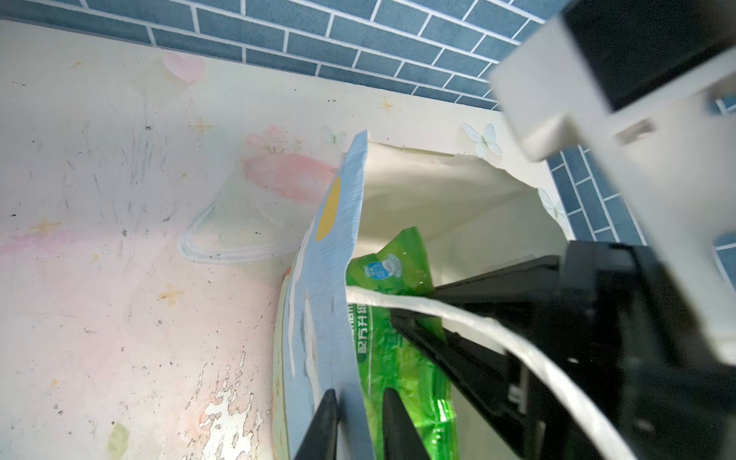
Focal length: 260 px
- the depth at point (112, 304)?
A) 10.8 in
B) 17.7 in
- A) 10.8 in
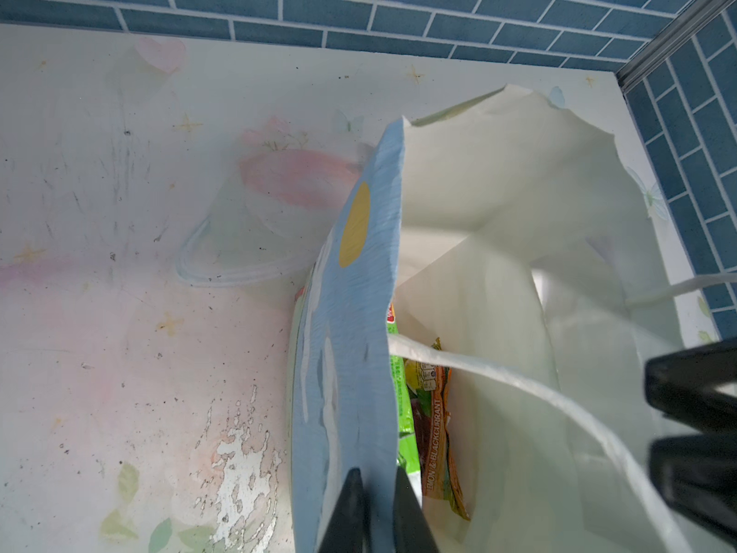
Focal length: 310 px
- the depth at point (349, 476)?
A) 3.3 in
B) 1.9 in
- A) 3.3 in
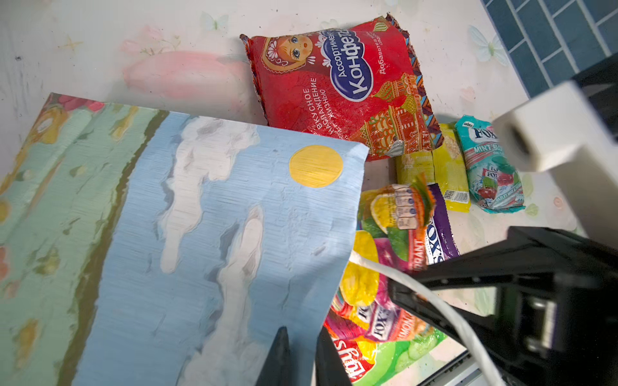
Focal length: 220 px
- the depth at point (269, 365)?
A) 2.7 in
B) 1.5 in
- A) 2.7 in
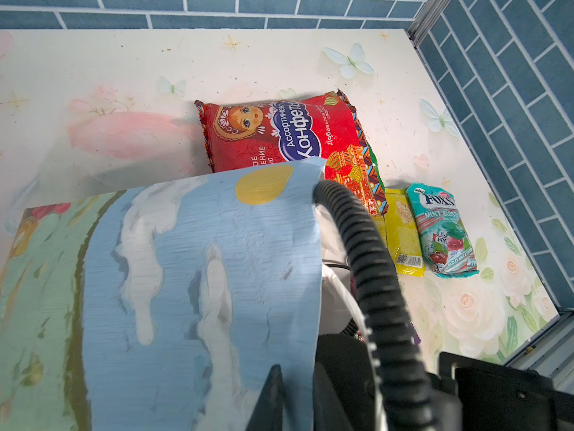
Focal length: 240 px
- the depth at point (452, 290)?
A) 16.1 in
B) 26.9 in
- A) 16.1 in
